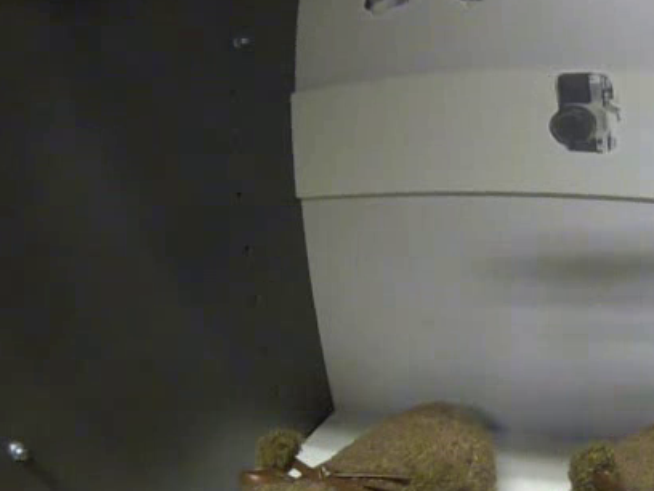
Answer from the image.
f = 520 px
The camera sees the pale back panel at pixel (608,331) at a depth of 233 mm.
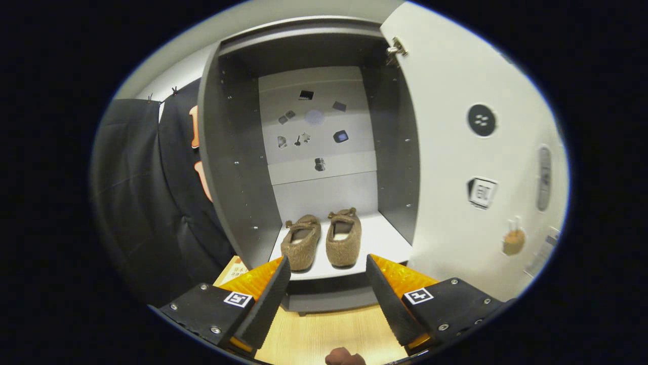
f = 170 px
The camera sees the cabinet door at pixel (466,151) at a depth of 149 mm.
